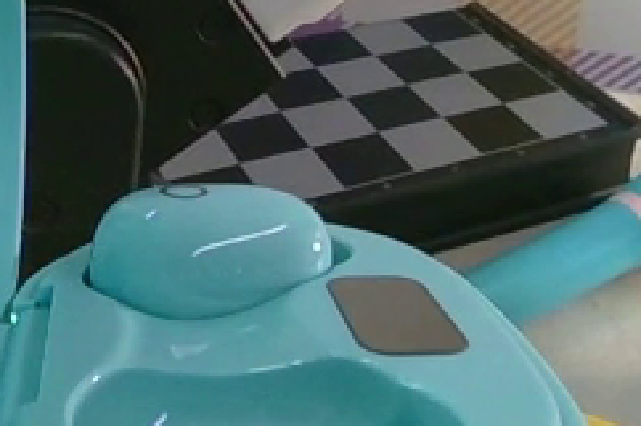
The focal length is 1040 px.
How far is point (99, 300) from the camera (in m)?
0.082
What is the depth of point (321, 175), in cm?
52.2
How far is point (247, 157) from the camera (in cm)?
53.7
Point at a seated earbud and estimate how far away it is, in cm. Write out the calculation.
Location: (207, 242)
Edge pixels: (91, 252), (332, 252)
Span in the image = 332 − 91 = 241 px
True span ≈ 2.0 cm
Depth = focal length × true span ÷ span in the image = 1040 × 2.0 ÷ 241 = 8.6 cm
